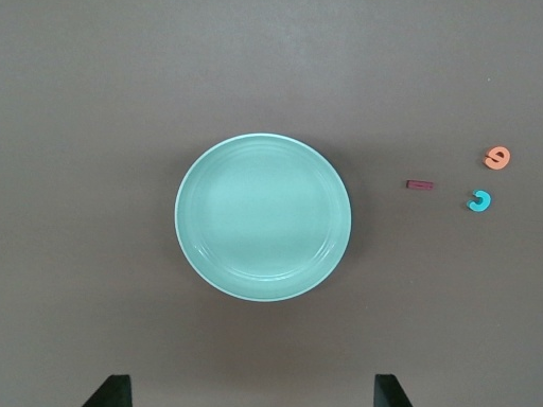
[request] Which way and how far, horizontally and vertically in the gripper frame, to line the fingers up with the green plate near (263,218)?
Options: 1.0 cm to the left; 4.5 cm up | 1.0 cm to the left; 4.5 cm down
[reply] 1.0 cm to the left; 4.5 cm up
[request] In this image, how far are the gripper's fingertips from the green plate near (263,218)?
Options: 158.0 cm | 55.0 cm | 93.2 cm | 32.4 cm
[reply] 32.4 cm
